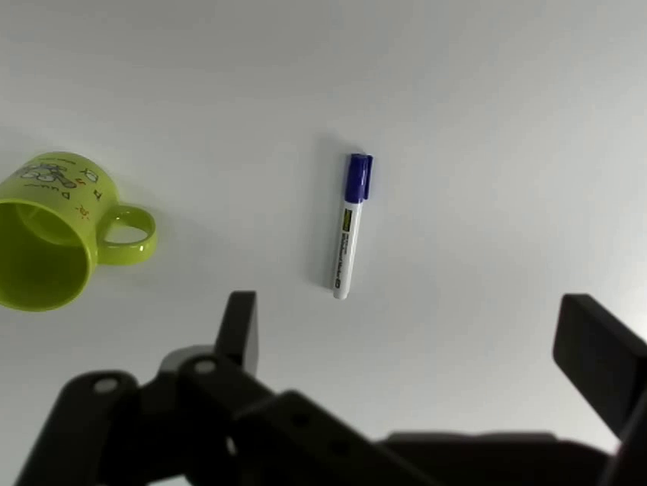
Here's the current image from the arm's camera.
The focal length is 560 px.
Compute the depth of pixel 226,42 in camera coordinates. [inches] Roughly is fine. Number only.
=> 16
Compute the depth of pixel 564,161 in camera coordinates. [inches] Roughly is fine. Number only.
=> 18
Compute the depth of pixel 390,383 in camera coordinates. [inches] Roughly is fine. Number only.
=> 22
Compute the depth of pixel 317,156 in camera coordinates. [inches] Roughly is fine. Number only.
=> 18
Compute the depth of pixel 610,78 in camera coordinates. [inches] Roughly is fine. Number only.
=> 17
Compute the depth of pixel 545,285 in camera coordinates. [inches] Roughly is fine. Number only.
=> 21
